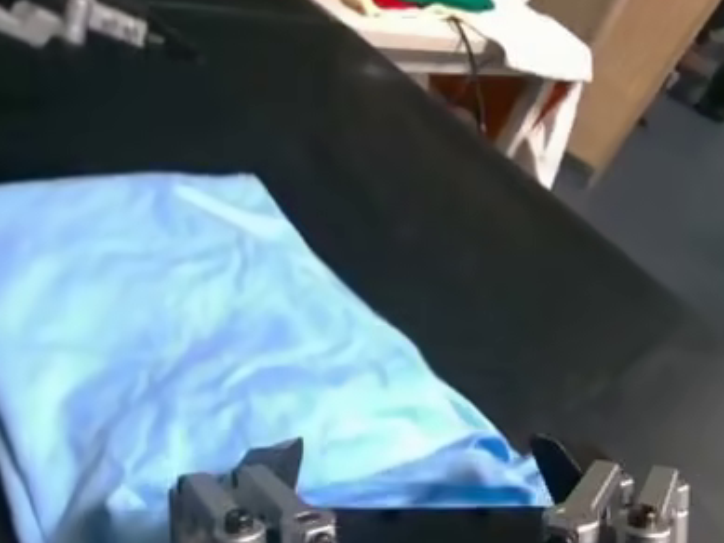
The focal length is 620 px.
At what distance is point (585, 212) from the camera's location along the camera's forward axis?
2.47 metres

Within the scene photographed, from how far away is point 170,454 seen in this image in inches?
9.35

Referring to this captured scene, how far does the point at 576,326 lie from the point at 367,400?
0.709ft

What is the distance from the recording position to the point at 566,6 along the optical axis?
6.836ft

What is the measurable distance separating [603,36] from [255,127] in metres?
1.88

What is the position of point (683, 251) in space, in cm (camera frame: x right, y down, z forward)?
(134.5, -8.2, 249.7)

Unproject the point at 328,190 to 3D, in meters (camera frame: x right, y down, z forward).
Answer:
(-0.024, -0.060, 0.462)

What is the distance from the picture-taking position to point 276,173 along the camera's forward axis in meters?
0.46

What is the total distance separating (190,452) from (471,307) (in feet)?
0.73

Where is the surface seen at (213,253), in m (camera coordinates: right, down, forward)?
(-0.076, -0.009, 0.320)

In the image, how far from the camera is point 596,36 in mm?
2023

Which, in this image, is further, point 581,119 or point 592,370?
point 581,119

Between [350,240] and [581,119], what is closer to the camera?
[350,240]

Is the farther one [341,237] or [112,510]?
[341,237]

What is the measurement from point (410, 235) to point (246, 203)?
0.13 metres

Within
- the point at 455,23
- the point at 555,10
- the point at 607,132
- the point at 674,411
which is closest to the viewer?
the point at 674,411

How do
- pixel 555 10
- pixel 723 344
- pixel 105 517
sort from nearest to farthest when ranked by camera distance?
pixel 105 517
pixel 723 344
pixel 555 10

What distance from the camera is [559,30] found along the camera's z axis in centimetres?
110.3

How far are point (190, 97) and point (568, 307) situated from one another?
13.30 inches

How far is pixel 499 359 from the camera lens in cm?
37.4

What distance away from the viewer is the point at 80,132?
1.398ft

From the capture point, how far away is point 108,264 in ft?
0.97

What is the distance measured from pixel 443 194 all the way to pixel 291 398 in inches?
11.56
